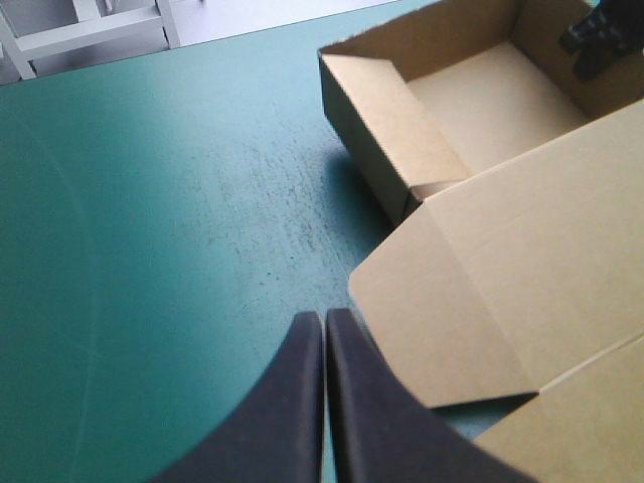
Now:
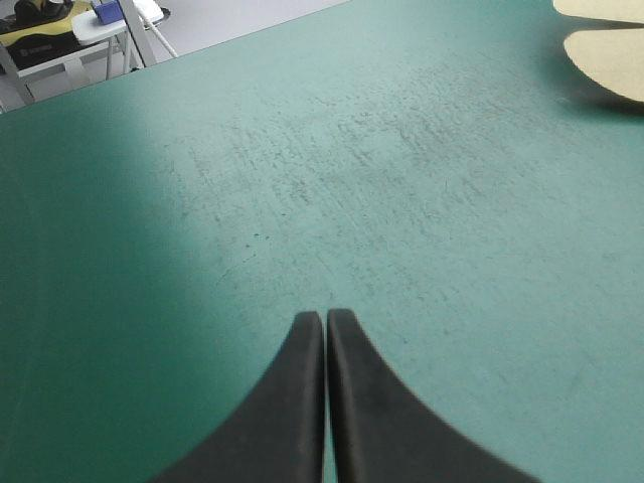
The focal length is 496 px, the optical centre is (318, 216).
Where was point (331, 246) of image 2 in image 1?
[327, 296]
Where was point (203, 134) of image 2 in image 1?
[227, 151]
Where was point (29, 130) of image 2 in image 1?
[63, 107]
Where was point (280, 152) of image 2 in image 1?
[293, 188]
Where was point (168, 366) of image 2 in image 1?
[199, 383]
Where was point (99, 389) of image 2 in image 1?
[147, 394]
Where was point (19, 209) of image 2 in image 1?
[65, 204]
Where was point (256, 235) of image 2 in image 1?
[268, 274]
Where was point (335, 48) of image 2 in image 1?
hidden
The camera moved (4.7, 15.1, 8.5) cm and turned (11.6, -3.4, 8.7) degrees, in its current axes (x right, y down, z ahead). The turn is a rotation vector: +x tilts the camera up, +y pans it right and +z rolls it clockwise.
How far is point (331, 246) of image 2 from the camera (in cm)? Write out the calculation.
Same point in image 1: (327, 296)
Lens distortion: small
With the camera's turn undone = (327, 296) rotated by (-11.6, 3.4, -8.7) degrees = (378, 399)
Parallax in y = 399 - 246 = 153 px
Pixels from centre = 399 - 216 = 183 px
Depth = (focal length * move down - pixels from centre * move ahead) / parallax = (496 * 15.1 - 183 * 8.5) / 153 = (7489.6 - 1555.5) / 153 = 5934.1 / 153 = 38.8 cm
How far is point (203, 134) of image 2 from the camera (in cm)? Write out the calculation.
Same point in image 1: (227, 151)
Lens distortion: small
With the camera's turn undone = (227, 151) rotated by (-11.6, 3.4, -8.7) degrees = (256, 264)
Parallax in y = 264 - 134 = 130 px
Pixels from centre = 264 - 216 = 48 px
Depth = (focal length * move down - pixels from centre * move ahead) / parallax = (496 * 15.1 - 48 * 8.5) / 130 = (7489.6 - 408) / 130 = 7081.6 / 130 = 54.5 cm
